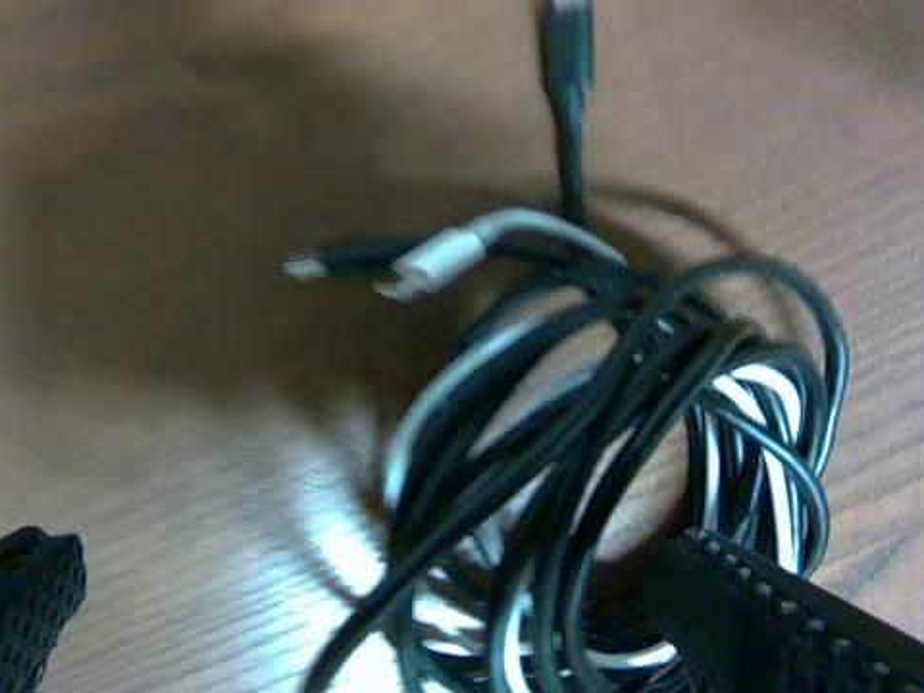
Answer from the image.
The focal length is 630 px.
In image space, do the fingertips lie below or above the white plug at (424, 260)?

below

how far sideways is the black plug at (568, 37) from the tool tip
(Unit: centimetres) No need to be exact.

5 cm right

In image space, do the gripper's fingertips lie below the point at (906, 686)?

no

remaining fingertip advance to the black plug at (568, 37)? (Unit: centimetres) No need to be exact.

10 cm

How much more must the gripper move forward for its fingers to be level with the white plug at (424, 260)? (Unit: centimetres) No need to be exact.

7 cm

